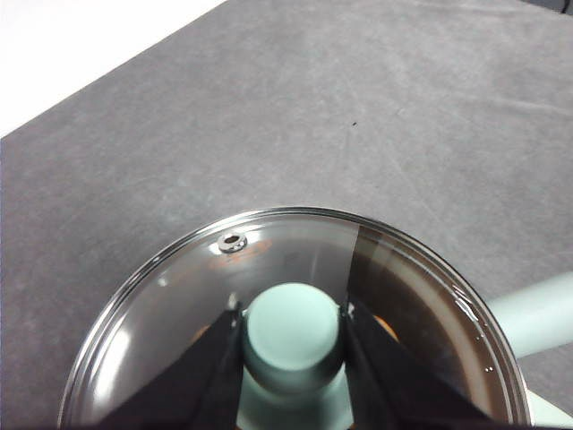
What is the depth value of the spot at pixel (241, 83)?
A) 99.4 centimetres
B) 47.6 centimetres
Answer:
B) 47.6 centimetres
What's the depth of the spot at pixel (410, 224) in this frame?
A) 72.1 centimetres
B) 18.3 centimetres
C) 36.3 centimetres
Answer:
C) 36.3 centimetres
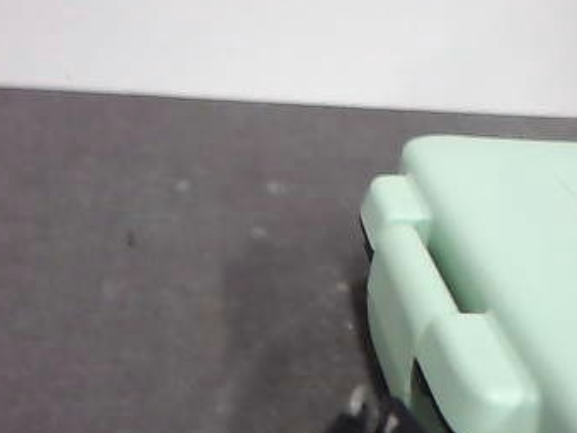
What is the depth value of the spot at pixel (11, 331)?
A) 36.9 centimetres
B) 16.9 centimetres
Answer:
A) 36.9 centimetres
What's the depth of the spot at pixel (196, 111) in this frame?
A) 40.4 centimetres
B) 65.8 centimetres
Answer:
B) 65.8 centimetres
